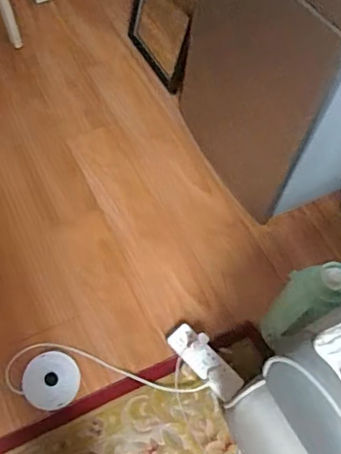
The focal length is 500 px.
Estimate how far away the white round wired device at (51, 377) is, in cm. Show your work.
Opposite edges: (50, 350), (50, 411)
Physical span: about 16.0 cm
Apparent span = 411 - 350 = 61 px
Depth = focal length * physical span / apparent span = 500 * 16.0 / 61 = 131.1 cm
